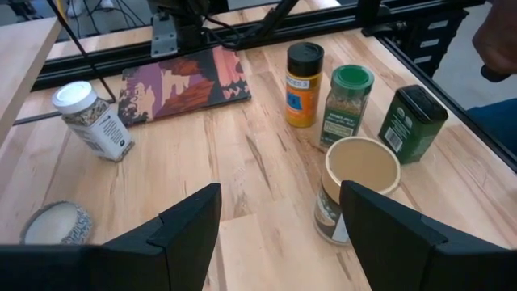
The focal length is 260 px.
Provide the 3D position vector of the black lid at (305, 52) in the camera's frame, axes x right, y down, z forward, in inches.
2.1, -4.5, 12.2
